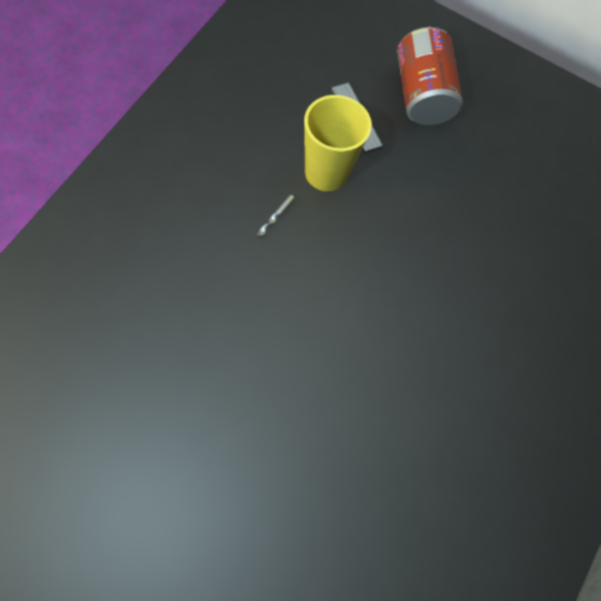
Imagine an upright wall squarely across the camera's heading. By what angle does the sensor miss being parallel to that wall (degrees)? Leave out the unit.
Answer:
65
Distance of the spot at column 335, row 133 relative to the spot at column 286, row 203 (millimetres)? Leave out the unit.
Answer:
109
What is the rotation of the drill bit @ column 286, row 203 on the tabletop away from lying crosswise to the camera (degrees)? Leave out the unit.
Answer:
55
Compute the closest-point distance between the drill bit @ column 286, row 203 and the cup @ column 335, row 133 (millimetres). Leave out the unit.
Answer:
32
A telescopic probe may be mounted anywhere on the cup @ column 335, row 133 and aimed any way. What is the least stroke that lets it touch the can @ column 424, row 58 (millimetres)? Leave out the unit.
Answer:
101
